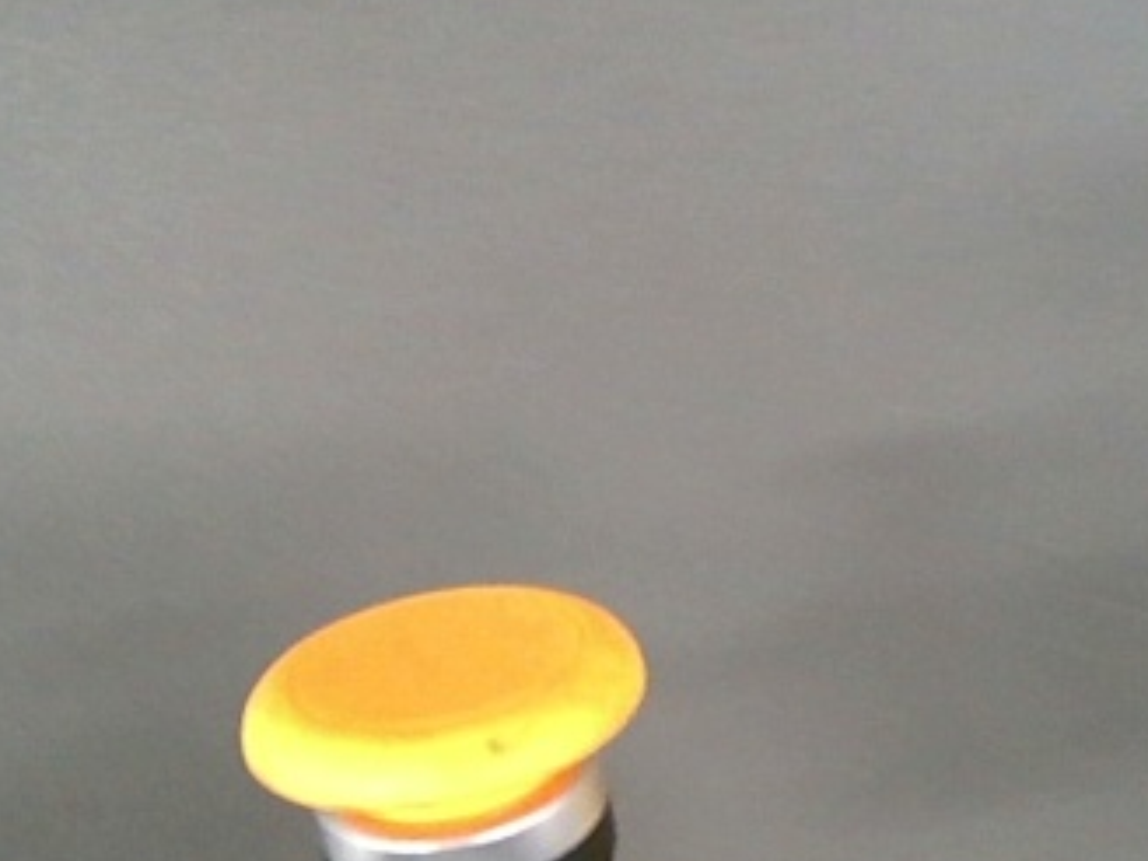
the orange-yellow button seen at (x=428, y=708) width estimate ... 1.6 in.
